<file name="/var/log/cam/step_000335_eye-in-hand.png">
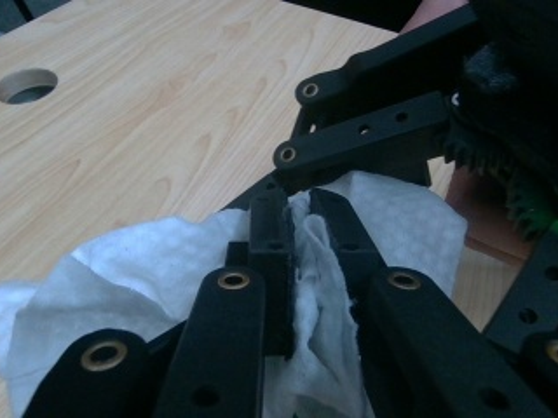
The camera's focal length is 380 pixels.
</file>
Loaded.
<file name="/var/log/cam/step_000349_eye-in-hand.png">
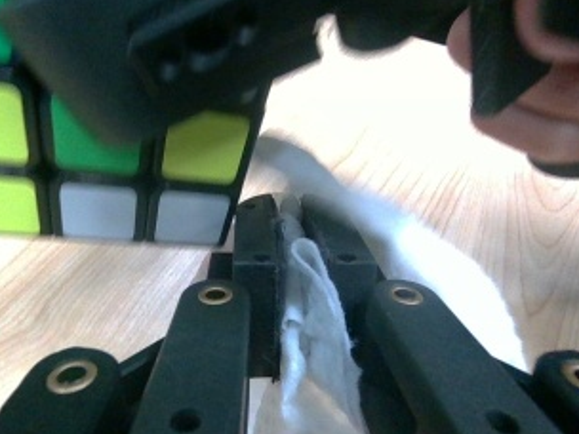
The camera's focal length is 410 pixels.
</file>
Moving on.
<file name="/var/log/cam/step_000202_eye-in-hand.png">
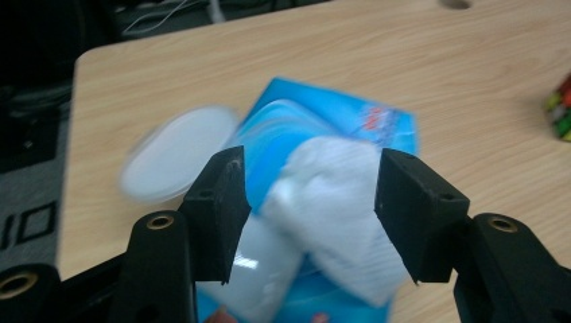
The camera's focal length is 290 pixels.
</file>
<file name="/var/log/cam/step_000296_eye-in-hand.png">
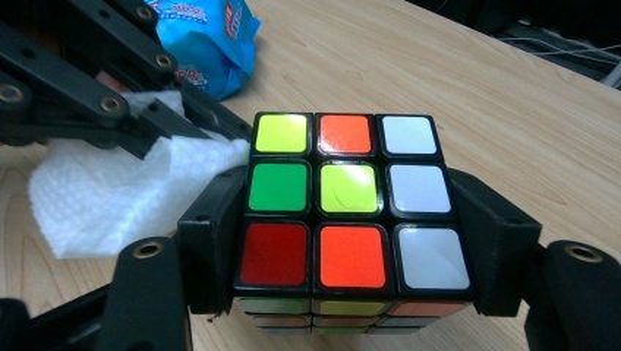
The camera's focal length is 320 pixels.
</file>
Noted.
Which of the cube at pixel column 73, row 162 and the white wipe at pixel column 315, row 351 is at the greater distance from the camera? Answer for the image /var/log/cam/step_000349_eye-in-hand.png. white wipe
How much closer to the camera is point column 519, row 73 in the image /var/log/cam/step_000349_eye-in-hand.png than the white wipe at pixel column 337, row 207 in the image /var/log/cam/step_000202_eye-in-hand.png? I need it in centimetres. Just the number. 8.3
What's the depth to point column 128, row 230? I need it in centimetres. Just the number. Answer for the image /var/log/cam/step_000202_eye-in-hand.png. 22.2
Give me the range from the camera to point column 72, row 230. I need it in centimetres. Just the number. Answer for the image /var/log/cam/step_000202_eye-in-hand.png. 22.4
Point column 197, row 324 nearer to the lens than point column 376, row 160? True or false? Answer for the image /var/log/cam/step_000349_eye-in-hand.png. true
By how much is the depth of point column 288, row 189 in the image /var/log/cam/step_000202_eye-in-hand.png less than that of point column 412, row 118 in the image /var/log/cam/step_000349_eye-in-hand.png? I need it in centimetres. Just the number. 13.7
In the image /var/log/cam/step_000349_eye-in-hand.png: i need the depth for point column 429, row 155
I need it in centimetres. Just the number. 26.4
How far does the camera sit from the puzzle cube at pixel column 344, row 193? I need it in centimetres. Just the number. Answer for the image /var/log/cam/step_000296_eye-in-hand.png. 8.7
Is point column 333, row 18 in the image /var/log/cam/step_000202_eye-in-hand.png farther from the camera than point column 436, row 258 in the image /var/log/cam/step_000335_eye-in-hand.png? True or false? true
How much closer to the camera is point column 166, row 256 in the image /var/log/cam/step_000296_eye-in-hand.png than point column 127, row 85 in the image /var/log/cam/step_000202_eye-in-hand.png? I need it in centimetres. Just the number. 27.7
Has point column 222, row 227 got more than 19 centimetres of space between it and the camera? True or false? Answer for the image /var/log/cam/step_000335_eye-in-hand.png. false
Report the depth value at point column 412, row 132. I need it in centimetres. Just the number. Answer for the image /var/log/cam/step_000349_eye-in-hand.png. 28.0
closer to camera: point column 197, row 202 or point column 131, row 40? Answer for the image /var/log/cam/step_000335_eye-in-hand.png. point column 197, row 202
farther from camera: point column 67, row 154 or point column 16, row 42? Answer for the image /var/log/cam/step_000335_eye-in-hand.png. point column 16, row 42
